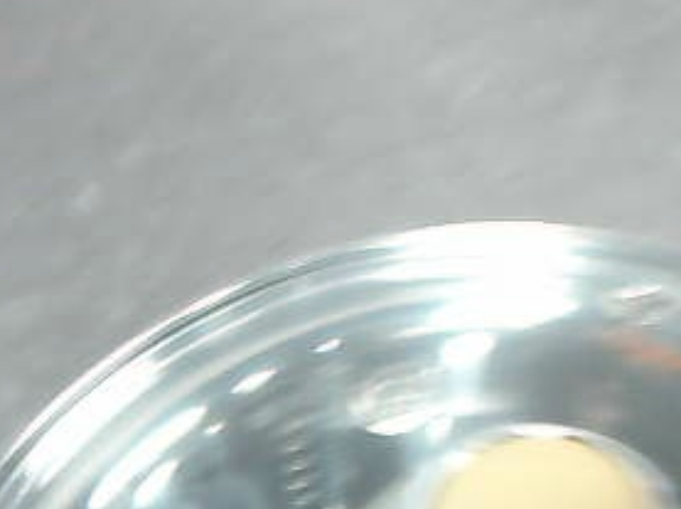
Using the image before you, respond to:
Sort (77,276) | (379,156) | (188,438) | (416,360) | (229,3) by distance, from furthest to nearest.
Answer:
(229,3) > (379,156) > (77,276) > (416,360) > (188,438)

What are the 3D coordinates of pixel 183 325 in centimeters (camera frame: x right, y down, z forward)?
(-3.8, 1.8, 28.4)

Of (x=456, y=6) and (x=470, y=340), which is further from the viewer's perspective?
(x=456, y=6)

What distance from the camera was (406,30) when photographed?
0.59m

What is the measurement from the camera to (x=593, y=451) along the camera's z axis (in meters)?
0.18

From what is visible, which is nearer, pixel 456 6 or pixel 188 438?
pixel 188 438

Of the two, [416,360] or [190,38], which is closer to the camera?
[416,360]

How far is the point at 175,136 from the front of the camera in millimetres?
539

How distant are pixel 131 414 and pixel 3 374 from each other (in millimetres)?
199

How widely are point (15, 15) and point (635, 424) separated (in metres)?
0.44

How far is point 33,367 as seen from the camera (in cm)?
45.2

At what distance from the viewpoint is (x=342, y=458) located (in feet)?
0.97

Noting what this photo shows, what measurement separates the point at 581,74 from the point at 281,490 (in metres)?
0.34

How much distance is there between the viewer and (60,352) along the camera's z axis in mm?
455

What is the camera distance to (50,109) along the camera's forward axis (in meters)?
0.56

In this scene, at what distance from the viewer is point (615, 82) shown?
1.821ft

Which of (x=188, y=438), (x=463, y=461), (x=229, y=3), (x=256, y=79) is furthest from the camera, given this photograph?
(x=229, y=3)

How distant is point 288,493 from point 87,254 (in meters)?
0.23

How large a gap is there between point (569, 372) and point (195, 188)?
0.858ft

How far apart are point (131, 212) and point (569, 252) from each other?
25.8 centimetres

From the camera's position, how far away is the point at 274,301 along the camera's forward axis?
0.28 m

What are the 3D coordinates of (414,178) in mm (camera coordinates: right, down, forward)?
(33, -35, 512)

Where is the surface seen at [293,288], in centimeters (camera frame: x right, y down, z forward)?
(-1.2, 0.9, 28.6)
